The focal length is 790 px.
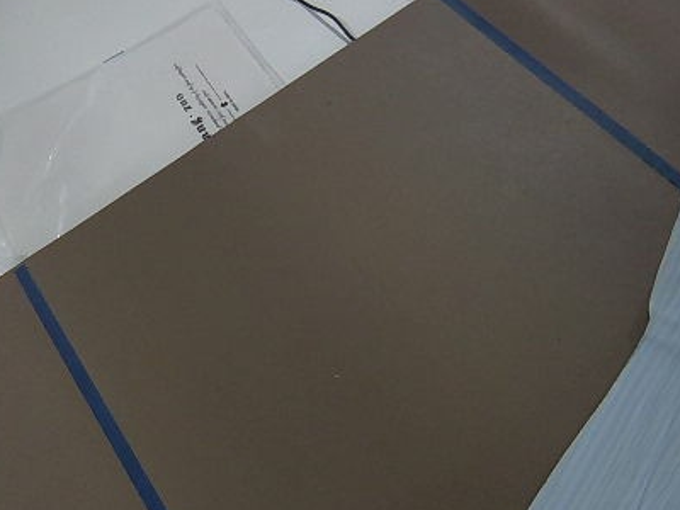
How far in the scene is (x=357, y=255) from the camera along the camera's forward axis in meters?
0.550

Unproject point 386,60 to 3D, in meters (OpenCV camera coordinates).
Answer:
(0.036, -0.152, 0.636)

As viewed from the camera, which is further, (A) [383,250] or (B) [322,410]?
(A) [383,250]

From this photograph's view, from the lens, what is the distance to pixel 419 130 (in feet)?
1.961

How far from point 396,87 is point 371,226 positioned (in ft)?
0.412

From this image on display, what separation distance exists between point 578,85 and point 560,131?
4.3 cm

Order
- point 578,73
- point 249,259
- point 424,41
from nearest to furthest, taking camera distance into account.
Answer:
point 249,259 < point 578,73 < point 424,41

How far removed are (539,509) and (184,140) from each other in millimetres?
485

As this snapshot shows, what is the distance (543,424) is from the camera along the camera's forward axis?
1.548 ft

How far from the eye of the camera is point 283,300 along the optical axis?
21.35 inches

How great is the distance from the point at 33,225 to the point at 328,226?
1.091 feet

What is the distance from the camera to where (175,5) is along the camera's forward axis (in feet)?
2.827

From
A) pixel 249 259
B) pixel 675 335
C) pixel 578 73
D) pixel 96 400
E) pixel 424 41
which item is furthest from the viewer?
pixel 424 41

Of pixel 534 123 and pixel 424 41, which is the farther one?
pixel 424 41

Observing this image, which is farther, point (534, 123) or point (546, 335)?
point (534, 123)

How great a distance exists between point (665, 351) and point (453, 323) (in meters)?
0.127

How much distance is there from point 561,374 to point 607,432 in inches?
1.71

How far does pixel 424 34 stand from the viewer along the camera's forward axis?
64.4 centimetres

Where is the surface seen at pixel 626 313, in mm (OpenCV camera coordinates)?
(178, 37, 500)

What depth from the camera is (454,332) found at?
51.1cm

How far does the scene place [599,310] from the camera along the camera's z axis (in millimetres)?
503

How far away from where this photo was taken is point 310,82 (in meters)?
0.637

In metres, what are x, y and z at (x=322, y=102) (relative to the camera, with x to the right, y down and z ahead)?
(-0.014, -0.118, 0.625)
